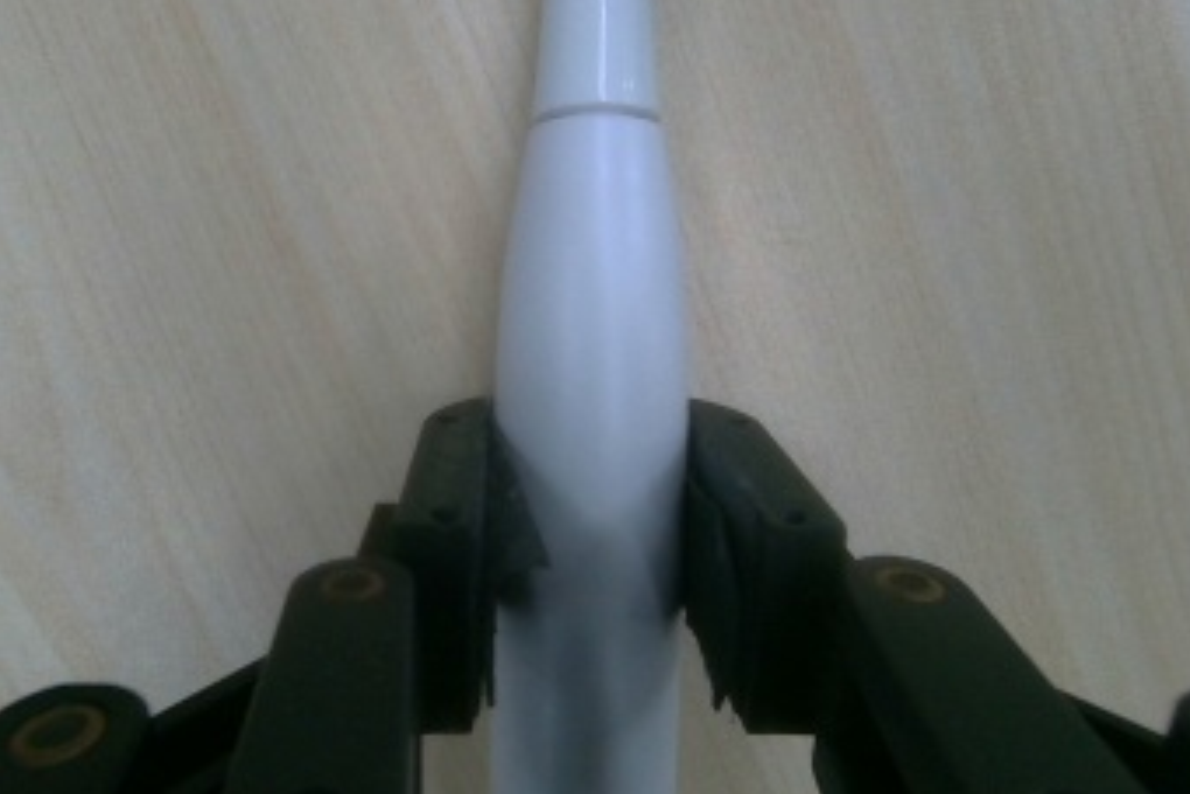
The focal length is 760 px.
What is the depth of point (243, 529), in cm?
11.6
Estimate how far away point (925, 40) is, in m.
0.111
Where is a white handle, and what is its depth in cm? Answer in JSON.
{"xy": [589, 424], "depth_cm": 8.3}
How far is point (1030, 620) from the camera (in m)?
0.124
